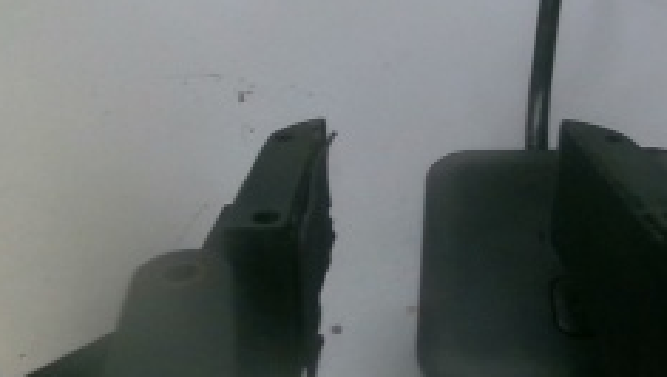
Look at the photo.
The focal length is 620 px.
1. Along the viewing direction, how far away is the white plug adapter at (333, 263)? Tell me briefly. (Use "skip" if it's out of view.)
skip
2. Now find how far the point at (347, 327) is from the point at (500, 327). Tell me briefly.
Around 7.6 centimetres.
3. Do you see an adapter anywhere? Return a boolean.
true
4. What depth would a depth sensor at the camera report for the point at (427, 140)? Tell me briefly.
Depth: 22.6 centimetres.
